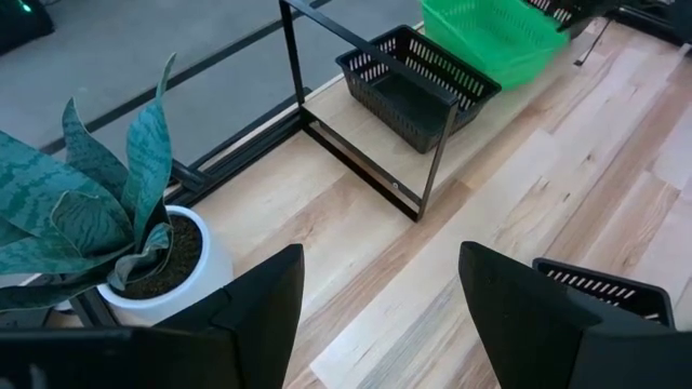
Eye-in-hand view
<question>Left of the end effector or right of it, where's the black basket @ <642, 298>?</question>
<answer>right</answer>
<question>How big is the gap between the gripper tips and the potted plant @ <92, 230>?</question>
<answer>0.209 m</answer>
<question>Right or left: which way to slide the gripper toward the white pot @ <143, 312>?</question>
<answer>left</answer>
<question>Would a 0.096 m advance of the TCP along its approach vector fall short of the black basket @ <642, 298>?</question>
<answer>yep</answer>
<question>Up or down from the gripper's aim in the wrist cam: how far to the white pot?</question>
<answer>down by 0.133 m</answer>
<question>In the direction the fingers point, how far is the white pot ahead of the jaws?</question>
<answer>0.142 m</answer>
<question>up or down, gripper frame, gripper line to the black basket @ <642, 298>, how far</question>
<answer>down by 0.136 m</answer>
